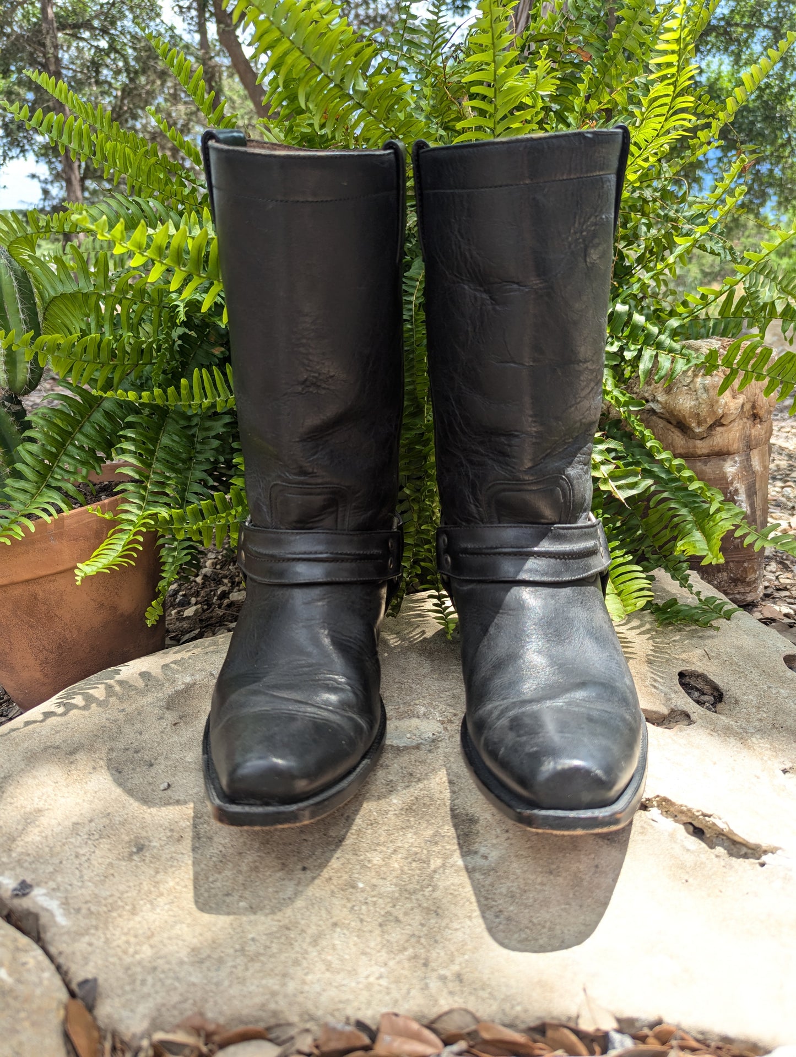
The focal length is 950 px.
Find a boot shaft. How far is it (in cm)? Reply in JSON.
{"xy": [519, 319], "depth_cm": 54.5}
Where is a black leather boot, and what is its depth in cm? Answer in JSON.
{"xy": [531, 467], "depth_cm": 57.2}
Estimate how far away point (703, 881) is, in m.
0.49
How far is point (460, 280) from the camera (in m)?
0.56
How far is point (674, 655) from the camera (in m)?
0.70
